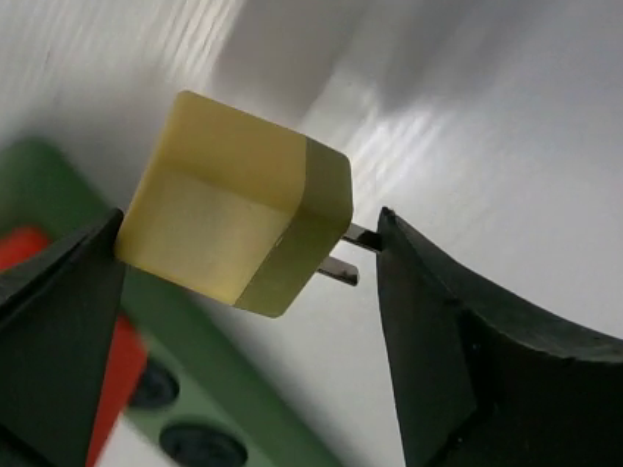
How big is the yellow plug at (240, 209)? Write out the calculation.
Actual span ≈ 4.3 cm
Edges: (145, 171), (332, 247)
Span in the image = √((332 - 145)² + (247 - 171)²) = 202 px
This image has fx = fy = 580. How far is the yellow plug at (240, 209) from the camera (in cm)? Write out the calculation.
Distance from the camera = focal length · actual span / span in the image = 580 · 4.3 / 202 = 12.3 cm
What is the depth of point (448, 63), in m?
0.155
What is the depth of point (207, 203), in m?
0.120
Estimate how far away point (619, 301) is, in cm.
18.8
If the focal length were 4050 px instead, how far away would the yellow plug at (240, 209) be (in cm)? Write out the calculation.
Distance from the camera = focal length · actual span / span in the image = 4050 · 4.3 / 202 = 86.2 cm
